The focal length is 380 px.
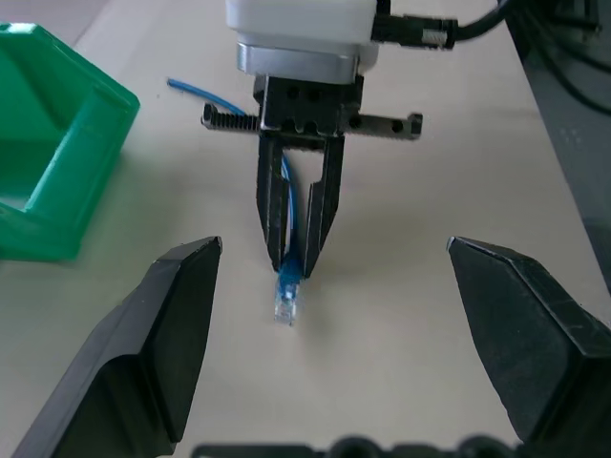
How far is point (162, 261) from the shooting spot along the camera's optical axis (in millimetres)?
78

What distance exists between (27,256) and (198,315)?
17.4 cm

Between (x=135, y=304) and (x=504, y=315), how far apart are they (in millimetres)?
73

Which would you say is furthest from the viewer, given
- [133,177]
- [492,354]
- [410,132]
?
[133,177]

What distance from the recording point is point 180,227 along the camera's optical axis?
23.0cm

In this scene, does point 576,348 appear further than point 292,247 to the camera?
No

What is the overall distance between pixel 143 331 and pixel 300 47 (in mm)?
116

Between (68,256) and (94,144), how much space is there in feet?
0.22

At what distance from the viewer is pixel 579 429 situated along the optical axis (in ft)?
0.20

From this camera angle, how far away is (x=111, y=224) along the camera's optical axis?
0.23 metres

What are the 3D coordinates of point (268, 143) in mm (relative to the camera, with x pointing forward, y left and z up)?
(178, 17, 41)

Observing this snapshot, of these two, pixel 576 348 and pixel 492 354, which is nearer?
pixel 576 348

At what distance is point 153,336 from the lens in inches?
2.44

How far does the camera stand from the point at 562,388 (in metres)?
0.06

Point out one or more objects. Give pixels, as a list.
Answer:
- blue cable (290, 286)

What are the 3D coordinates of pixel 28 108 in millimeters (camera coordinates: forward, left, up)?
(228, 170, 75)

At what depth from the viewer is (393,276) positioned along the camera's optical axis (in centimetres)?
20.5

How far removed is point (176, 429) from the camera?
0.07 m
